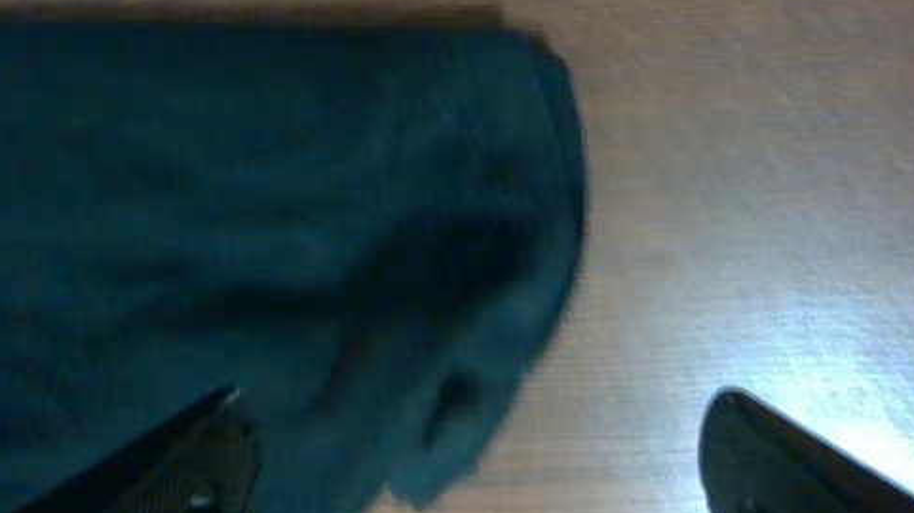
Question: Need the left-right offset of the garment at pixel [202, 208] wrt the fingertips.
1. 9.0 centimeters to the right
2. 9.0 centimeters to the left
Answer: 2

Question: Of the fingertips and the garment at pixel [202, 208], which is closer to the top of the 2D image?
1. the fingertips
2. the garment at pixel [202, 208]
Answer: 2

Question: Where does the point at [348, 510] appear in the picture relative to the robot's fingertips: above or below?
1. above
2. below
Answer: 2

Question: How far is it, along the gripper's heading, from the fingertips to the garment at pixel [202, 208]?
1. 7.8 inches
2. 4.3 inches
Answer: 2

